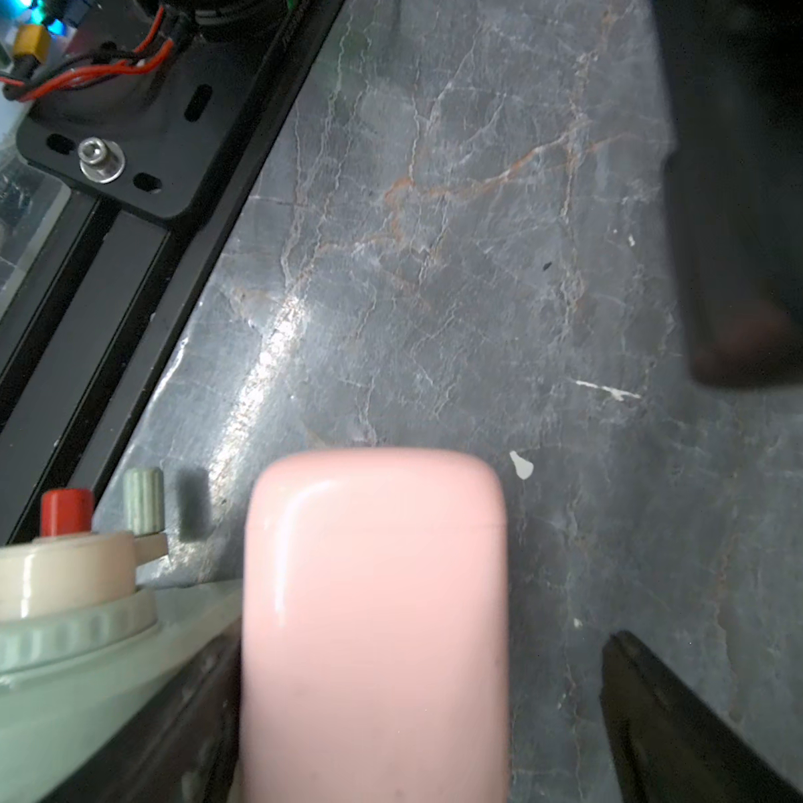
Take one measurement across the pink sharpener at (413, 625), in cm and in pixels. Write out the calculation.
Actual span ≈ 5.0 cm
Opposite edges: (243, 625), (506, 625)
Apparent span = 506 − 243 = 263 px
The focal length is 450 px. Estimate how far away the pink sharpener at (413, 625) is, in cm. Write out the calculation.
Distance from the camera = focal length × actual span ÷ apparent span = 450 × 5.0 ÷ 263 = 8.6 cm
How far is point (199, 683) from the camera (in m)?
0.077
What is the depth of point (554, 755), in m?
0.155
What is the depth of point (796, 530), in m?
0.171
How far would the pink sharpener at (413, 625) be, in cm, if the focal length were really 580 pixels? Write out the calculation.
Distance from the camera = focal length × actual span ÷ apparent span = 580 × 5.0 ÷ 263 = 11.0 cm
